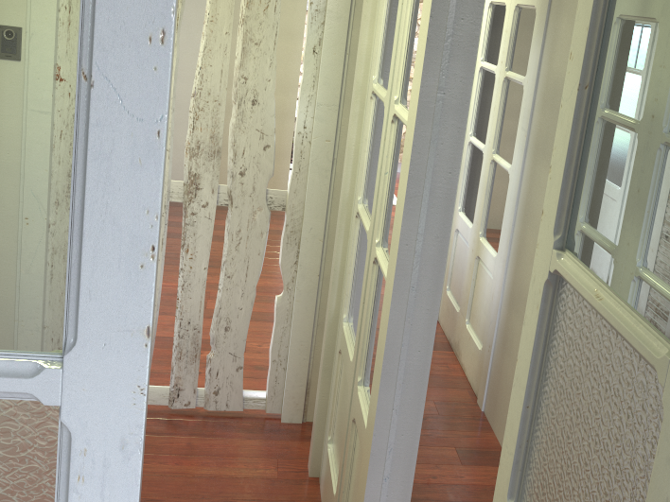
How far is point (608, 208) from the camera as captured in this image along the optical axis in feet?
3.48

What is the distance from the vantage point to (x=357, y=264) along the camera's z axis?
309cm

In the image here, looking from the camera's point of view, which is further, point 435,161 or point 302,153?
point 302,153

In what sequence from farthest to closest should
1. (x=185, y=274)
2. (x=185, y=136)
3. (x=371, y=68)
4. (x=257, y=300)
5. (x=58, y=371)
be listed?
(x=185, y=136) → (x=257, y=300) → (x=185, y=274) → (x=371, y=68) → (x=58, y=371)

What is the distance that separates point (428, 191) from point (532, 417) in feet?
2.46

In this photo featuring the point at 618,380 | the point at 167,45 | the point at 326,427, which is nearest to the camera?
the point at 167,45

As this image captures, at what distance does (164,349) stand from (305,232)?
1.29 metres

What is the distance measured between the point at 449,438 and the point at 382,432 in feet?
6.22

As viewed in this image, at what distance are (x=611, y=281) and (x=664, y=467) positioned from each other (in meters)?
0.26

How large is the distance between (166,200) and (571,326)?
8.72 feet

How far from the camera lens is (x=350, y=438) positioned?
2.75 meters

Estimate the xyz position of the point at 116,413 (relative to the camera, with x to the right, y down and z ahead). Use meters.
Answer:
(-0.18, 0.13, 0.72)

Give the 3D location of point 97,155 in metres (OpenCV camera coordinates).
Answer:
(-0.18, -0.07, 0.65)

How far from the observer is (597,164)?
1099 mm

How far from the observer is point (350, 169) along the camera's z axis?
10.2 ft

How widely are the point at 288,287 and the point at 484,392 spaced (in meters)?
1.16

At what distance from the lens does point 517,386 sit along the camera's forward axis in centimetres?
132

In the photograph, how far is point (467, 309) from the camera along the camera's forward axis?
4.61 meters

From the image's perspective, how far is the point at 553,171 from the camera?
122 cm

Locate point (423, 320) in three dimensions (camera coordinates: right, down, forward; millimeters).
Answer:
(213, 167, 2023)

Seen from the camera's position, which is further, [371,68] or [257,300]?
[257,300]

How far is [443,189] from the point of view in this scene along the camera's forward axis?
6.31 feet

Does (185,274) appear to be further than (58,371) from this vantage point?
Yes
